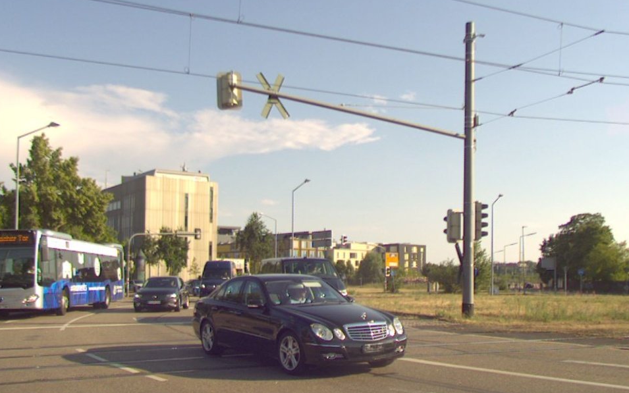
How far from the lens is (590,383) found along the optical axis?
8887mm

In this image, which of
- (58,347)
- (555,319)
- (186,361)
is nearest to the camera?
(186,361)

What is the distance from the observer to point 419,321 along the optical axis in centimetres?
1985

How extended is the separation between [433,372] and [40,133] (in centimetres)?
3378

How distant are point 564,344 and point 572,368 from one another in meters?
3.82

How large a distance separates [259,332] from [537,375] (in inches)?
163

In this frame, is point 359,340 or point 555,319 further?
point 555,319

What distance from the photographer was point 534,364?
10.7 m

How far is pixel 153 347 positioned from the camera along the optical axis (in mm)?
13343

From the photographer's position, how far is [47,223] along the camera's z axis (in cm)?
4274

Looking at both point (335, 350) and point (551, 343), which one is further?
point (551, 343)

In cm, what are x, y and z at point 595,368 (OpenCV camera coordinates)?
(438, 263, 1024)

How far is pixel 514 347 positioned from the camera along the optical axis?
13257 mm

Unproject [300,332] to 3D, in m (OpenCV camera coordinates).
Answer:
(-0.21, 1.93, 9.47)

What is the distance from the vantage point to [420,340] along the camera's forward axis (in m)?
14.8

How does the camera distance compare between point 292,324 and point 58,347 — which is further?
point 58,347

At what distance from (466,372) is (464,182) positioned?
35.0 ft

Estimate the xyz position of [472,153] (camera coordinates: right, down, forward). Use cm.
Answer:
(469, -122, 1995)

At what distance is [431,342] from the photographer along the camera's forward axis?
14.3 m

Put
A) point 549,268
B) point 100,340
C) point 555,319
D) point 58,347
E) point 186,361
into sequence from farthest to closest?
point 549,268 → point 555,319 → point 100,340 → point 58,347 → point 186,361

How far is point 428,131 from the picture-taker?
63.6 feet

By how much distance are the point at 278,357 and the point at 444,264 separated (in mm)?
70864

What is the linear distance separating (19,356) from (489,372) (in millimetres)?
8387
